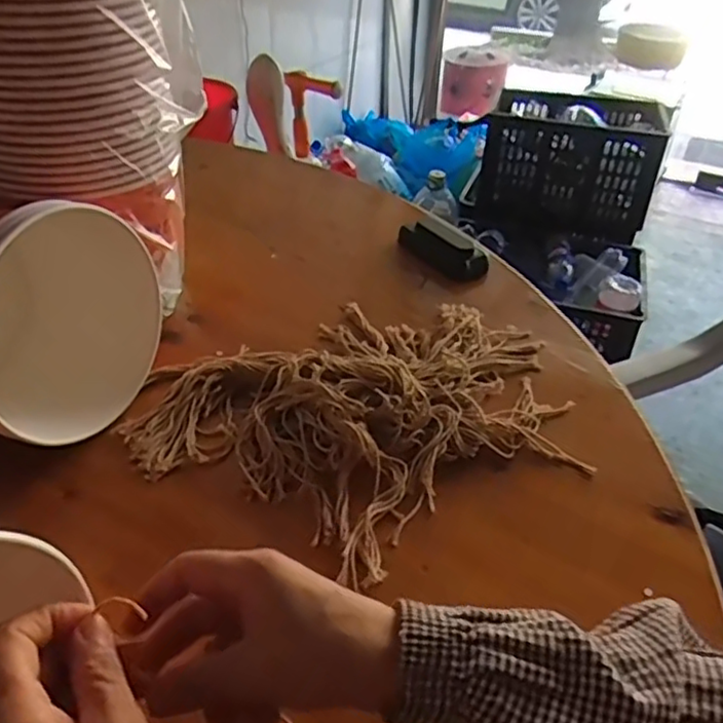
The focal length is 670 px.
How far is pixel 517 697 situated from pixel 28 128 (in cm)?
46.6

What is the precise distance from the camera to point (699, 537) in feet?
1.434

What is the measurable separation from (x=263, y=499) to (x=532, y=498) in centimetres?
18.4

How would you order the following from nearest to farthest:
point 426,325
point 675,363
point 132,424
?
point 132,424 → point 426,325 → point 675,363

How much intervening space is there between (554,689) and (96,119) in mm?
455

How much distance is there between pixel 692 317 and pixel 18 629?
6.798 feet

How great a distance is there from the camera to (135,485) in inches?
18.12

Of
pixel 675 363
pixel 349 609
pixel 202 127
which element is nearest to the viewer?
pixel 349 609

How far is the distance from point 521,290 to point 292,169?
38.6cm

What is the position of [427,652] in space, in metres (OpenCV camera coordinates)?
(0.028, 0.125, 0.288)

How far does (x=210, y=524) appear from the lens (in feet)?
1.437

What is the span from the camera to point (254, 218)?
775 mm

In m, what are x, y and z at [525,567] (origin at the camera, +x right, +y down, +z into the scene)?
(0.103, 0.130, 0.423)

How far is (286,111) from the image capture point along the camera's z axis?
153.3 centimetres

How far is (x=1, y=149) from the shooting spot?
47.9cm

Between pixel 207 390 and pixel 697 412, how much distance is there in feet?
4.643

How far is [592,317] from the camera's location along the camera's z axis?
59.40 inches

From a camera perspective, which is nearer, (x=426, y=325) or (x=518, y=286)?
(x=426, y=325)

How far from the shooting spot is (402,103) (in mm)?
2693

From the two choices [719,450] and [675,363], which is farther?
[719,450]

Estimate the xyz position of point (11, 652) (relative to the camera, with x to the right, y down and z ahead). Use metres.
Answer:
(-0.139, 0.115, 0.266)

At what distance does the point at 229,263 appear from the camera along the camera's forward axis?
710mm

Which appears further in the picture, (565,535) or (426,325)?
(426,325)
